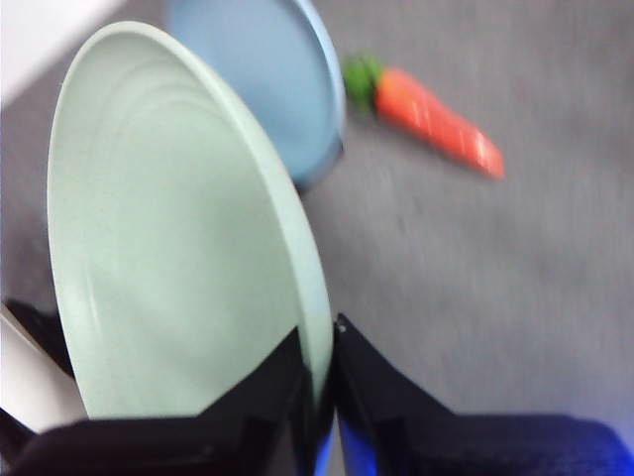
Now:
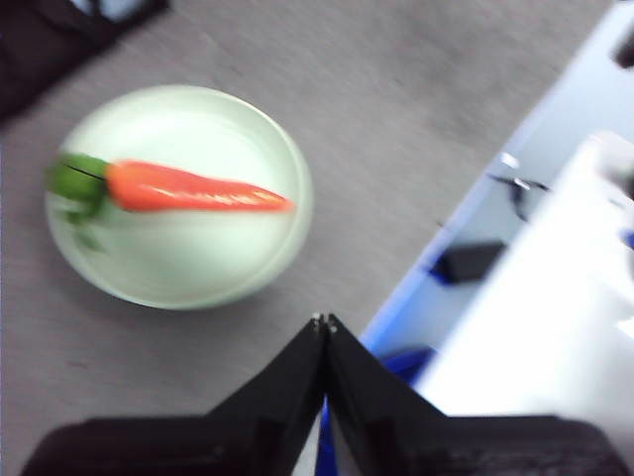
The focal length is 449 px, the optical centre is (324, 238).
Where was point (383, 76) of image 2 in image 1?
[593, 183]
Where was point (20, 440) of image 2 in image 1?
out of view
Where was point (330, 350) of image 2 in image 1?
on the gripper
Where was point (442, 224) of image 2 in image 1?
out of view
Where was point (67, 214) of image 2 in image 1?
hidden
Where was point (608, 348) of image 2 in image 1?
out of view
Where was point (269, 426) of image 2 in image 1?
on the gripper
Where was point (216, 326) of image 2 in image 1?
out of view
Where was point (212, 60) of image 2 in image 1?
[388, 197]
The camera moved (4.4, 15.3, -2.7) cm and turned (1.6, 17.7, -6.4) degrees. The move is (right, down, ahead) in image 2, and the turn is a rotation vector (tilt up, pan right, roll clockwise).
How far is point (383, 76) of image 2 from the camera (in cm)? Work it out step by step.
Same point in image 1: (593, 183)
Lens distortion: small
Corrected for the turn = (593, 183) rotated by (-1.6, -17.7, 6.4) degrees = (432, 221)
Shift in y = 221 − 76 = 145 px
Pixels from centre = 221 − 238 = -17 px
Depth = (focal length × move down − pixels from centre × move ahead) / shift = (449 × 15.3 − (-17) × (-2.7)) / 145 = (6869.7 − 45.9) / 145 = 6823.8 / 145 = 47.1 cm
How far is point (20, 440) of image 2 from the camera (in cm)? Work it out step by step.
Same point in image 1: out of view, so can't triangulate
Estimated depth ≈ 31.3 cm
